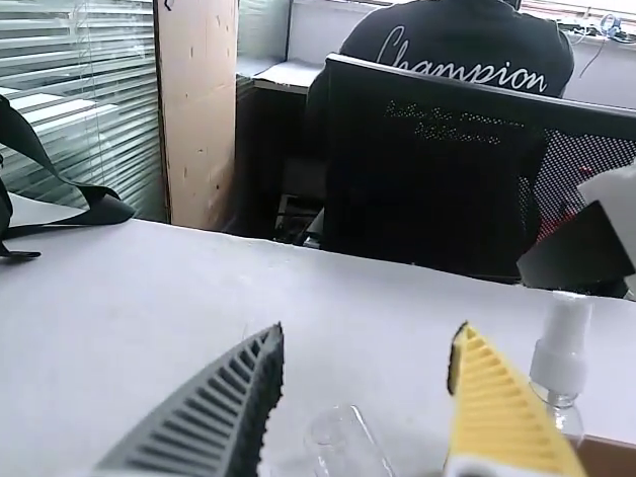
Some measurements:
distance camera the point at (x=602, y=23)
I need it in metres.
roughly 2.241 m

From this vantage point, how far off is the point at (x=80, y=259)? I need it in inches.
roughly 19.8 in

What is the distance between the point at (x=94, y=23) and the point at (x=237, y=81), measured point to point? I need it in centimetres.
roughly 92.9 cm

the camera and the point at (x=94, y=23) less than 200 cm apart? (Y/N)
Y

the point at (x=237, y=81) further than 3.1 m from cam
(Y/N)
N

